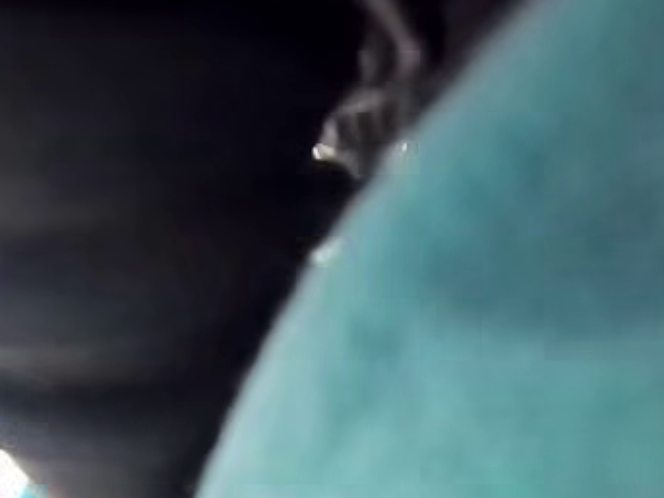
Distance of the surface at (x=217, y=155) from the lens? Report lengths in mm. Approximately 77 mm
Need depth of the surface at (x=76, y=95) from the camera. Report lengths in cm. Approximately 7 cm
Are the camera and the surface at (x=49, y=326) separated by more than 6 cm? Yep
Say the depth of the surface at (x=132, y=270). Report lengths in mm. Approximately 82 mm
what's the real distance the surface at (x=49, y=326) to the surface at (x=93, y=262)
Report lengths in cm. Approximately 1 cm
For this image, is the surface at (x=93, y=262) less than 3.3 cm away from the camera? Nope
